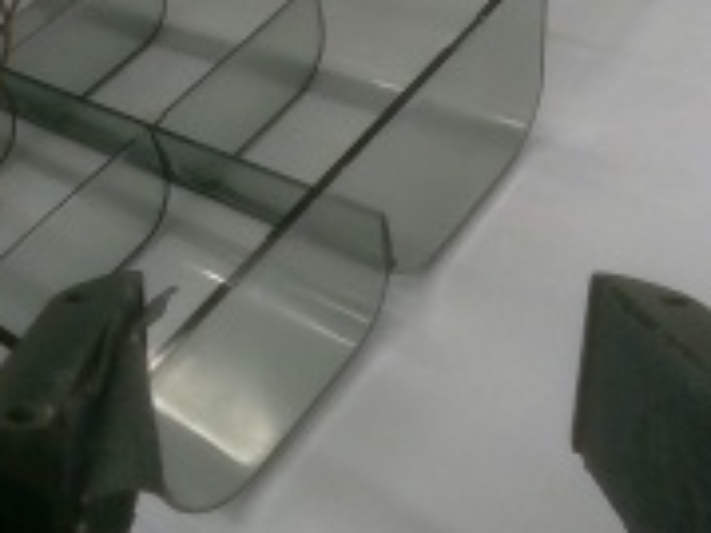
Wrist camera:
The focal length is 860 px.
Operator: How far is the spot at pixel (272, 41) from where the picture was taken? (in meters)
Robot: 0.207 meters from the camera.
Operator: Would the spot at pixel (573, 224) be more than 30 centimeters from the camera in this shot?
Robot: no
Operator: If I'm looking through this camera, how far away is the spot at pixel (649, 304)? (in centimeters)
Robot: The camera is 9.3 centimeters from the spot at pixel (649, 304).
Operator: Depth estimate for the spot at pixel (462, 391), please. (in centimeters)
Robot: About 16.0 centimeters.
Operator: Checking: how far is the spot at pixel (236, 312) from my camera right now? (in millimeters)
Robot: Roughly 127 millimeters.
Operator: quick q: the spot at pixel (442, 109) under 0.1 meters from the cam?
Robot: no
